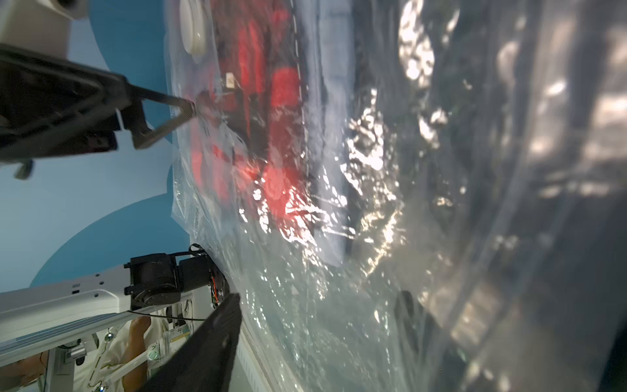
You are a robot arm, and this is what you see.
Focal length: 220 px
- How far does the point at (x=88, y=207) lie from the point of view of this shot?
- 0.625 metres
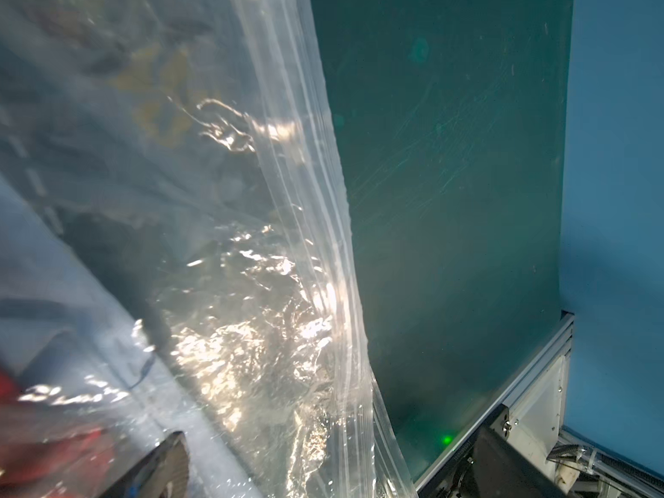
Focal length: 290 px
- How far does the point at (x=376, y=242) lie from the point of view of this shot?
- 0.227 metres
